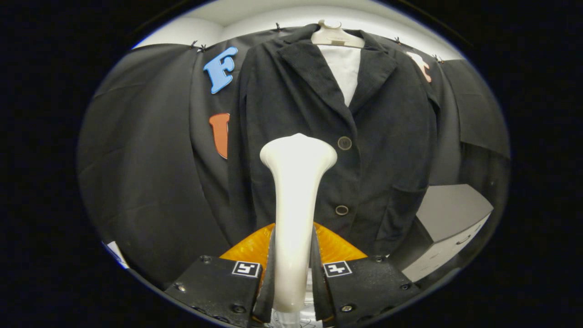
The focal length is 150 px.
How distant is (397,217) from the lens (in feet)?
0.734

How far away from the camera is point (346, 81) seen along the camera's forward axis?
193mm

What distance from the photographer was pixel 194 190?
717 millimetres

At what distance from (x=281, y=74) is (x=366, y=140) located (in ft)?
0.629

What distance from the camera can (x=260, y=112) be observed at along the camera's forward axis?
22.4 centimetres

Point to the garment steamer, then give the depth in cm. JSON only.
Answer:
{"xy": [295, 200], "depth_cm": 12.4}

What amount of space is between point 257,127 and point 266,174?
9.2cm

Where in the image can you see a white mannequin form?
(339, 38)

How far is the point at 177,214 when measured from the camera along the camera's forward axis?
59.7cm

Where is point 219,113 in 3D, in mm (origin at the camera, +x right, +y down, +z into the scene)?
(-407, -326, 656)

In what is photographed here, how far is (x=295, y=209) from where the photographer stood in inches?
4.73

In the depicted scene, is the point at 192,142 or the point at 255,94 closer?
the point at 255,94

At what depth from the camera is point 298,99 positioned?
0.683 feet

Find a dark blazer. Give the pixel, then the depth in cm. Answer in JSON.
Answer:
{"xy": [387, 136], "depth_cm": 20.5}

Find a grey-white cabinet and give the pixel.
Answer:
(448, 226)

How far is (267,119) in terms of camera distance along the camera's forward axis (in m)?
0.225

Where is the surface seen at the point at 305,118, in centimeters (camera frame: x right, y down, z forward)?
(1.6, -8.4, 21.5)

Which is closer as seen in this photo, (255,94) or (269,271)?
(269,271)

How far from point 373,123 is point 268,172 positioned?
0.197 m

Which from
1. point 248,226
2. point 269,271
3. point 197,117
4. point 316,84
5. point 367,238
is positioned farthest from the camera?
point 197,117

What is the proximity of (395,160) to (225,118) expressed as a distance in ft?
2.453
